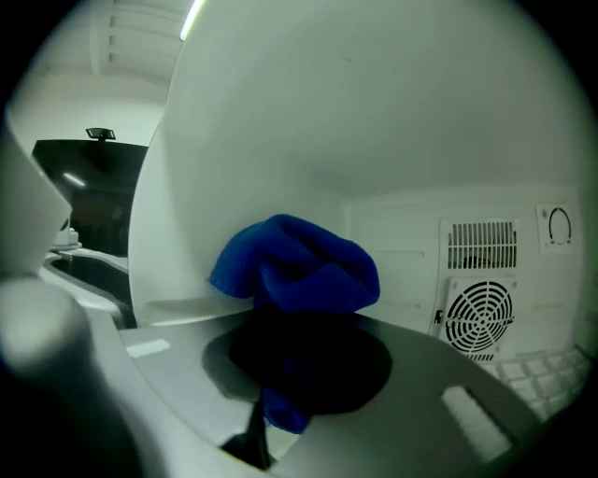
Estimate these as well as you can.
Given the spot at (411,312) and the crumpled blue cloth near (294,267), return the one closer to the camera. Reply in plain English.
Of the spot at (411,312) and the crumpled blue cloth near (294,267), the one in front from the camera's view is the crumpled blue cloth near (294,267).
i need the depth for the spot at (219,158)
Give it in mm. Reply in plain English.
The range from the camera to the spot at (219,158) is 73mm.
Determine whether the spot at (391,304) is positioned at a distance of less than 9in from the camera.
Yes
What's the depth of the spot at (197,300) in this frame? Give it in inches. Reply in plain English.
Seen from the camera, the spot at (197,300) lies at a depth of 2.6in.
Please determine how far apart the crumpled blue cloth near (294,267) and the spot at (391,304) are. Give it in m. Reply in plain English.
Taking depth into account, the crumpled blue cloth near (294,267) and the spot at (391,304) are 0.138m apart.
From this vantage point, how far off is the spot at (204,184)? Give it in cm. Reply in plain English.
Along the camera's viewing axis, the spot at (204,184) is 6.9cm out.
